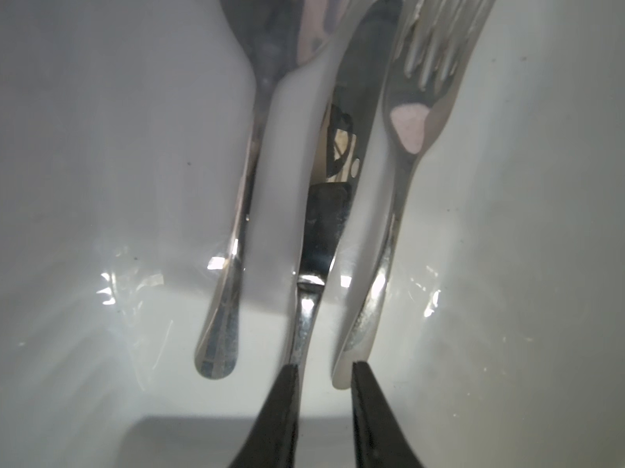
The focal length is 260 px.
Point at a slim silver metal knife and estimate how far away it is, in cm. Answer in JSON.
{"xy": [306, 315], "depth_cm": 11.3}
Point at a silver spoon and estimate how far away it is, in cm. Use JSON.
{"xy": [224, 324], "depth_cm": 11.0}
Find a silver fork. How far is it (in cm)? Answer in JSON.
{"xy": [407, 129], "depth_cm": 8.9}
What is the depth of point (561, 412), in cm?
7.6
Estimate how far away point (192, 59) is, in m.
0.074
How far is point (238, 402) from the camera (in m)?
0.131
